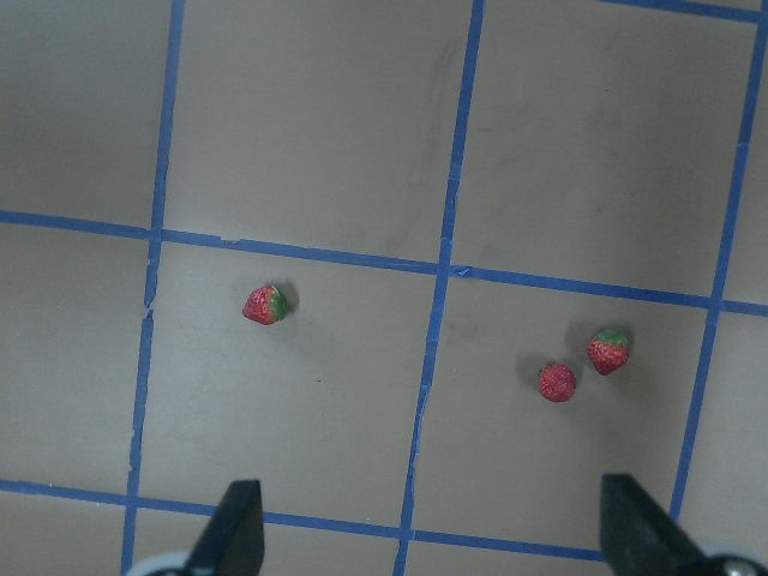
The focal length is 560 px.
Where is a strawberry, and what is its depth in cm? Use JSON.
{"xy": [609, 347], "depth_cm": 45.3}
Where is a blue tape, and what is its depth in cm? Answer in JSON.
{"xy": [174, 237], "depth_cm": 46.6}
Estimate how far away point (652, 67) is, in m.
0.456
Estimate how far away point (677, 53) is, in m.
0.455
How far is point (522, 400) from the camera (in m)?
0.484
